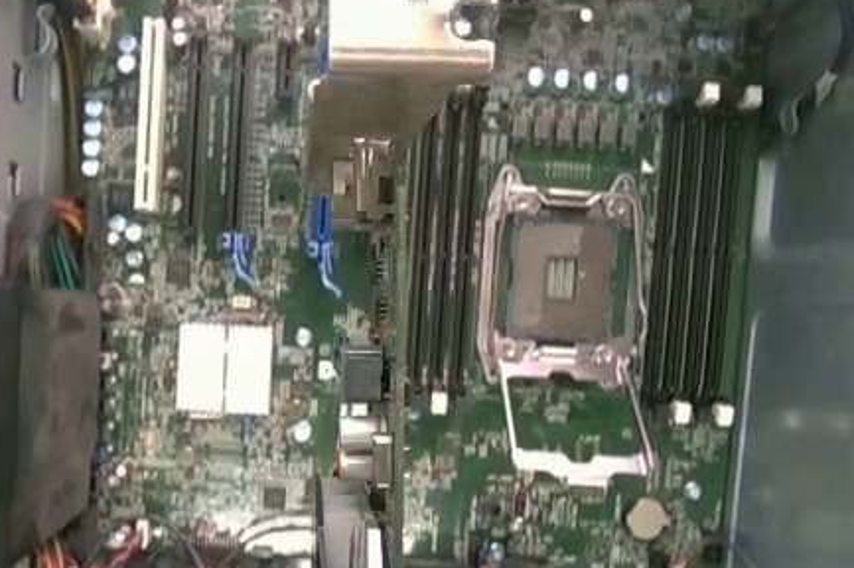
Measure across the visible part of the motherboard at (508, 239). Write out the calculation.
True size ~ 31.1 cm
Opposite edges: (89, 239), (744, 239)
Size in the image = 744 - 89 = 655 px
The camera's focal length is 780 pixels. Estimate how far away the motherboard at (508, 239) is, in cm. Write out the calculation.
Distance from the camera = focal length * true size / size in the image = 780 * 31.1 / 655 = 37.0 cm
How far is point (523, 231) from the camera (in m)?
0.369
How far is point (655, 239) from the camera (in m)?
0.370
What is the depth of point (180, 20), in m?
0.354
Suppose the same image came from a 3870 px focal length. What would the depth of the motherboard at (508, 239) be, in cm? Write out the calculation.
Distance from the camera = focal length * true size / size in the image = 3870 * 31.1 / 655 = 183.8 cm
